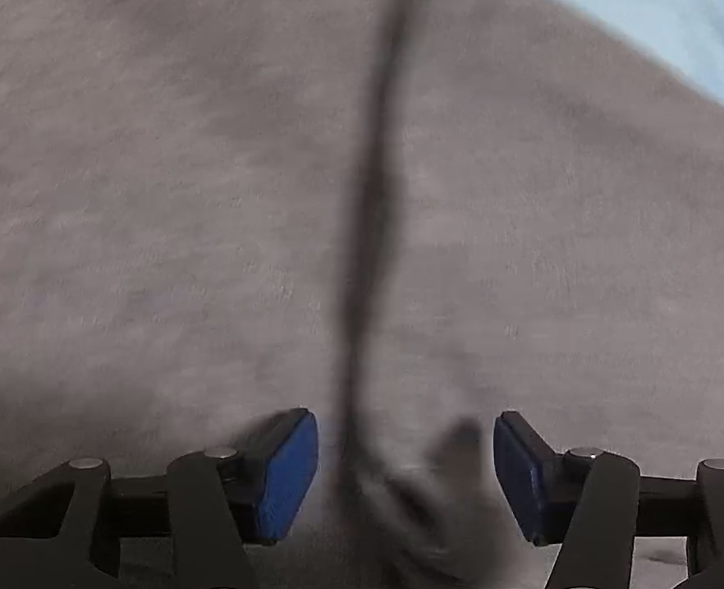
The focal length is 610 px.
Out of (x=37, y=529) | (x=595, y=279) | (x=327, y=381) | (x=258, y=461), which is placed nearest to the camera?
(x=37, y=529)

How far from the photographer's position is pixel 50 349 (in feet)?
0.469

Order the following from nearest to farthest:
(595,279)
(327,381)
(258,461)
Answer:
(258,461) < (327,381) < (595,279)

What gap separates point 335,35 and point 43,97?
0.106m

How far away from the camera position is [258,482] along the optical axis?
0.326 feet

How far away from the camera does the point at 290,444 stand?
0.384ft

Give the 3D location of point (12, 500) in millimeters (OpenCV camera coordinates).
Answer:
(-57, 33, 83)

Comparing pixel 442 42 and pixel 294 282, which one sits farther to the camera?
pixel 442 42

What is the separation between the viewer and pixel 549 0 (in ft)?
0.870

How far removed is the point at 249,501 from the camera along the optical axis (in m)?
0.095

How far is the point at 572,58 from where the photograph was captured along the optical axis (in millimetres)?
251

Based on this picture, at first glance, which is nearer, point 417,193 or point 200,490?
point 200,490

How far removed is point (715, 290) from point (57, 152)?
0.243 metres

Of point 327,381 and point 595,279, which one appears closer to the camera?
point 327,381

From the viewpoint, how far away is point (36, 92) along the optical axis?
16.8cm

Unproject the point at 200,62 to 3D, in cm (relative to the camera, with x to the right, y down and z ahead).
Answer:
(-5.6, -7.7, 19.2)

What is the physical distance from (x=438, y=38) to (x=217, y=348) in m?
0.148

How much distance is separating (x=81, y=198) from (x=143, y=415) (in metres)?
0.065

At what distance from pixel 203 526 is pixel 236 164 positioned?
0.416 ft

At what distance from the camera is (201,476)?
94 millimetres

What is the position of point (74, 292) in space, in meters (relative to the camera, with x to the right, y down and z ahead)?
(-0.077, 0.000, 0.151)

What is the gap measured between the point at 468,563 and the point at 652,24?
1.276 ft

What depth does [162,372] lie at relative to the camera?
15.1 cm
